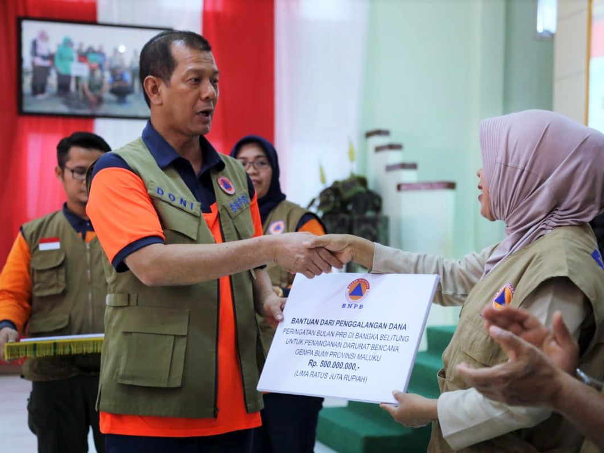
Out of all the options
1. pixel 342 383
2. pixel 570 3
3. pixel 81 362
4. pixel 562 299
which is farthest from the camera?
pixel 570 3

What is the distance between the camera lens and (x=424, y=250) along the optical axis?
692cm

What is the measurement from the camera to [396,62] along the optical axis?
25.2 ft

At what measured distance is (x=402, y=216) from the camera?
22.4 feet

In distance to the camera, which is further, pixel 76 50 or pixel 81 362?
pixel 76 50

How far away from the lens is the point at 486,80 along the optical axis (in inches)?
303

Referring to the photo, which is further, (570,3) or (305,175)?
(305,175)

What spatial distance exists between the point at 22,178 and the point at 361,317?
569 cm

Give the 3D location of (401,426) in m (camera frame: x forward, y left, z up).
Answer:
(3.95, -0.57, -1.14)

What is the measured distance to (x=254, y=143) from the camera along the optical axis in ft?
11.5

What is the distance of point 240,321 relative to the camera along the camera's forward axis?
1742 millimetres

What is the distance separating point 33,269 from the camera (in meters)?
2.86

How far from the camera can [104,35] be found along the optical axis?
6724mm

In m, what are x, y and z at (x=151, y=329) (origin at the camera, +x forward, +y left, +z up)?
(1.62, 0.35, -0.24)

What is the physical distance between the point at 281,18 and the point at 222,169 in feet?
18.9

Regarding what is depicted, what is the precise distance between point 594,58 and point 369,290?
14.7ft

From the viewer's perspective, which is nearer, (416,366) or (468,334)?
(468,334)

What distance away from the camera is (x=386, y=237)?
269 inches

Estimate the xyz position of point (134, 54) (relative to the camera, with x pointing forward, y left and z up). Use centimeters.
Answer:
(681, 165, 169)

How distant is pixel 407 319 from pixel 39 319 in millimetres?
1842

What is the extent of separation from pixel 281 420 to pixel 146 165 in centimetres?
154

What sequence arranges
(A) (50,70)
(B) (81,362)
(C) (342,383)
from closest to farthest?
(C) (342,383) → (B) (81,362) → (A) (50,70)

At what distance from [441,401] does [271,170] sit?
84.7 inches
